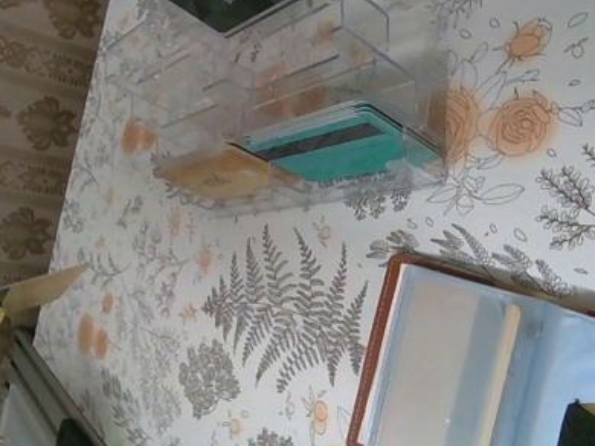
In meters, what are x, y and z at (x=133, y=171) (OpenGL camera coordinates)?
(-0.155, 0.048, -0.554)

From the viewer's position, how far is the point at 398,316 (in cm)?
28.9

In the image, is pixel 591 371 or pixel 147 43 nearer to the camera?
pixel 591 371

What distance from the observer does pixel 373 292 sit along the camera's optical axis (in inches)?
12.52

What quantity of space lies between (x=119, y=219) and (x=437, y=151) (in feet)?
1.19

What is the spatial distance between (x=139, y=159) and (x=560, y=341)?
416 mm

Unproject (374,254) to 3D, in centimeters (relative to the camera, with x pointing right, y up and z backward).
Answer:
(4.1, -1.6, -32.0)

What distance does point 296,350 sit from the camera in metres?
0.35

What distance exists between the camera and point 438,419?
264 mm

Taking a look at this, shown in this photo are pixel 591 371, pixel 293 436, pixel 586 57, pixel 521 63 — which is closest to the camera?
pixel 591 371

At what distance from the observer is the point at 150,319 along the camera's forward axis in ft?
1.61

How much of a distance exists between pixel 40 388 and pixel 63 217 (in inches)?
7.65

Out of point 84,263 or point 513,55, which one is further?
point 84,263

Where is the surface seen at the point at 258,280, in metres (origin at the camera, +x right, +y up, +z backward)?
(-0.026, -0.037, -0.391)

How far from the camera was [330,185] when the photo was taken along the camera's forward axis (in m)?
0.35

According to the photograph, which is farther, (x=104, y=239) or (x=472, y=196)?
(x=104, y=239)

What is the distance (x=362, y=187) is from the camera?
334 mm

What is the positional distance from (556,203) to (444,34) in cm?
10.8

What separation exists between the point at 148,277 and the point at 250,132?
0.23m

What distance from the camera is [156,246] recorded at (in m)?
0.50

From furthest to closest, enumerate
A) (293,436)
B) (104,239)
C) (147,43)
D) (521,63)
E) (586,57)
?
(104,239), (147,43), (293,436), (521,63), (586,57)

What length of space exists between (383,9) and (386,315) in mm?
170

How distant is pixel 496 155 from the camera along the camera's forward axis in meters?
0.28
